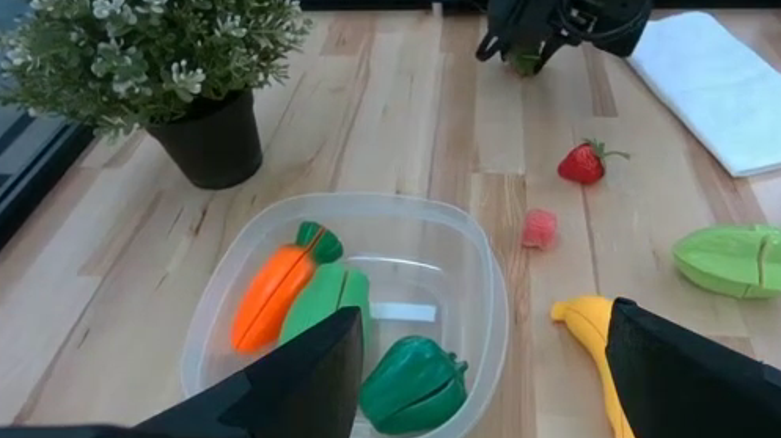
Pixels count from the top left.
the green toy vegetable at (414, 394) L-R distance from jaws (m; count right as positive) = -0.020
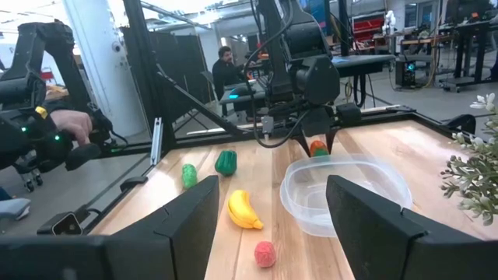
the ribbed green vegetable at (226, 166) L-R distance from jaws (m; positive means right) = -0.064
